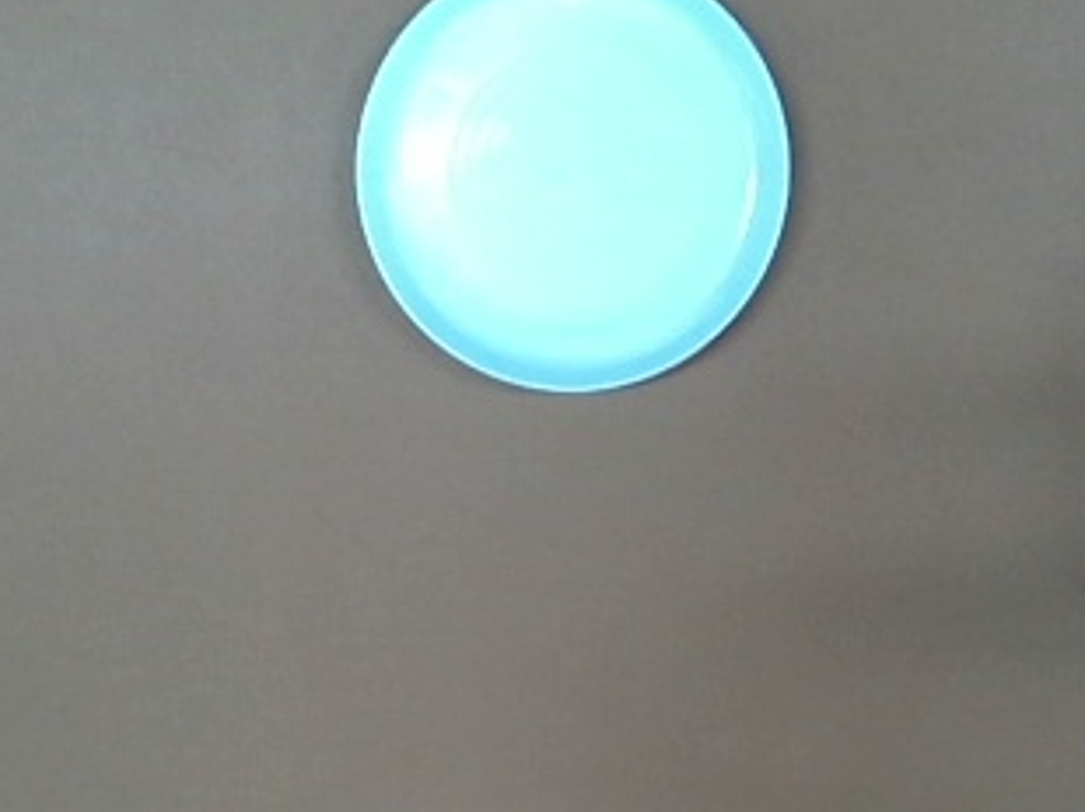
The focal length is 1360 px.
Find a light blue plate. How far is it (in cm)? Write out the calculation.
Location: (575, 127)
Edge pixels: (358, 169), (789, 169)
Apparent span = 789 − 358 = 431 px
True span ≈ 18.4 cm
Distance from the camera = focal length × true span / apparent span = 1360 × 18.4 / 431 = 58.1 cm
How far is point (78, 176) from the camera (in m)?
0.605
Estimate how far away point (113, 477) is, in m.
0.631
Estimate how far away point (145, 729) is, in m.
0.654
